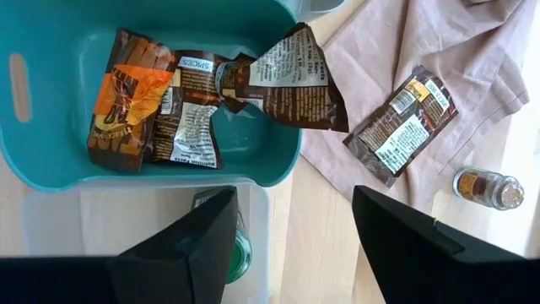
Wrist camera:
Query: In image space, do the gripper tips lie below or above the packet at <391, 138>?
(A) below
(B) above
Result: A
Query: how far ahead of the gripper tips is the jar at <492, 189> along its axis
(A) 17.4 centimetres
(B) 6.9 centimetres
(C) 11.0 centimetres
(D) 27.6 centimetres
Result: A
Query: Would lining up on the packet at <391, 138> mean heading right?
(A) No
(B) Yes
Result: B
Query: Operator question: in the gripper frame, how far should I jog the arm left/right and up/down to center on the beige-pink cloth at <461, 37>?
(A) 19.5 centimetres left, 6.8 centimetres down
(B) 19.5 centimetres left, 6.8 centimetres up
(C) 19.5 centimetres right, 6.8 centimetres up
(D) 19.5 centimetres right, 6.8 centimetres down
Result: C
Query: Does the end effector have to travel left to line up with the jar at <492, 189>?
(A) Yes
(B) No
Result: B
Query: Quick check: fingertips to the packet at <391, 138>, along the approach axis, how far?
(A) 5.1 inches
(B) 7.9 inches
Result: B
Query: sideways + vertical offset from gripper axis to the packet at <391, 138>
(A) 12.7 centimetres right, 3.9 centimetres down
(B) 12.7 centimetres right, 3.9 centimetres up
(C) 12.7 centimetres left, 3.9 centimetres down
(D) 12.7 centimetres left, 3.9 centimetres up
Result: A
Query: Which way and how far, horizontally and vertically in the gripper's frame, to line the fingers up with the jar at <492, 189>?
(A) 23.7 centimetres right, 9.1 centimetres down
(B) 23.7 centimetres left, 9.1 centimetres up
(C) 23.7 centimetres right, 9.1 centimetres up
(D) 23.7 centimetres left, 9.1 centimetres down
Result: A
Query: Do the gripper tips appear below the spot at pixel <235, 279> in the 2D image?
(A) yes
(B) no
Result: B
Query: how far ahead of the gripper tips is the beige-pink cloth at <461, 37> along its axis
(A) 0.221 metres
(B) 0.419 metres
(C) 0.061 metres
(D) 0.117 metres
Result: A
